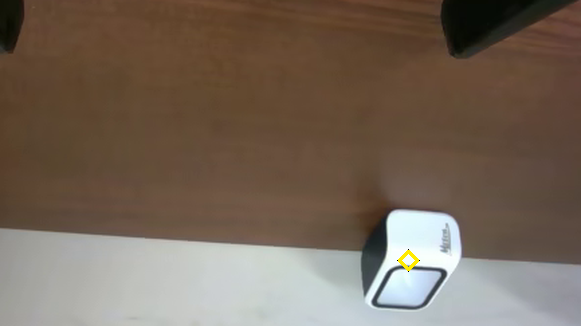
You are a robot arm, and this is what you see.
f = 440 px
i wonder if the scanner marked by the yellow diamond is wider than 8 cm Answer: Yes
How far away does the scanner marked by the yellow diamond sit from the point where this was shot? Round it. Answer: ~50 cm
